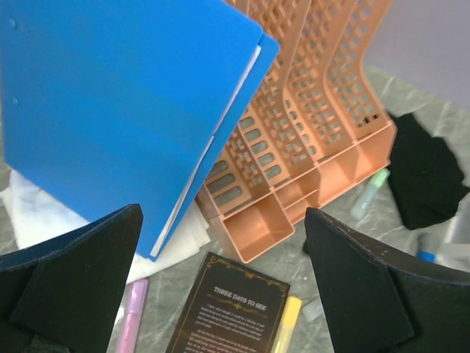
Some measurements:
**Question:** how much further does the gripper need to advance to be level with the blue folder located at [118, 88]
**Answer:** 143 millimeters

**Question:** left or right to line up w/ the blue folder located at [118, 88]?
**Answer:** Left

